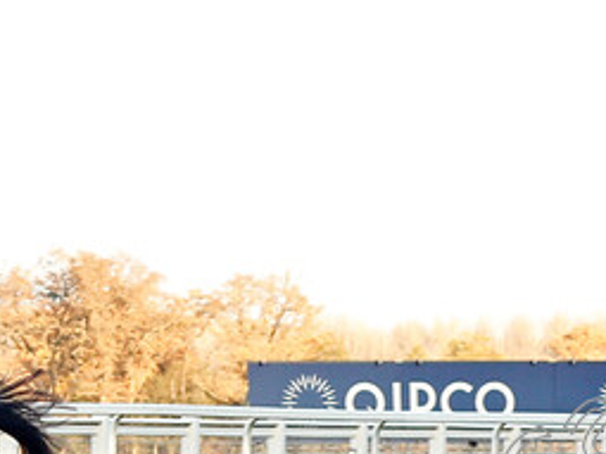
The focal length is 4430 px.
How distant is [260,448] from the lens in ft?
166

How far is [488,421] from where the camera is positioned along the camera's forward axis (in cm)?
3928

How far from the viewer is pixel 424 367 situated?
5850cm

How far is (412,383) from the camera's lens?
58.6m

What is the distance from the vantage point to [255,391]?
6613 cm

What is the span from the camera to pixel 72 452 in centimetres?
4641

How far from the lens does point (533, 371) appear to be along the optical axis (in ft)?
180

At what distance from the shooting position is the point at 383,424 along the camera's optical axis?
126 feet

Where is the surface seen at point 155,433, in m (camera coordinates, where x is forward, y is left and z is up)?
(37.74, 1.25, -1.76)

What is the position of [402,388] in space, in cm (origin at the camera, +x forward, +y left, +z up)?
(5892, -133, -215)

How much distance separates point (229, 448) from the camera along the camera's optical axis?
45.1 metres
